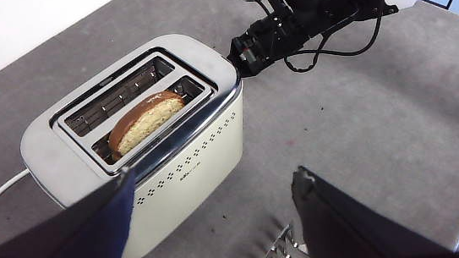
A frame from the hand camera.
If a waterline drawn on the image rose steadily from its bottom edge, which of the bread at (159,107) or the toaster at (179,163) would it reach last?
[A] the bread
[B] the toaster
A
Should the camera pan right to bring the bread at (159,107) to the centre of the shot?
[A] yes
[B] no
B
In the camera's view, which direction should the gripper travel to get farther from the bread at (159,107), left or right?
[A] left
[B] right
B
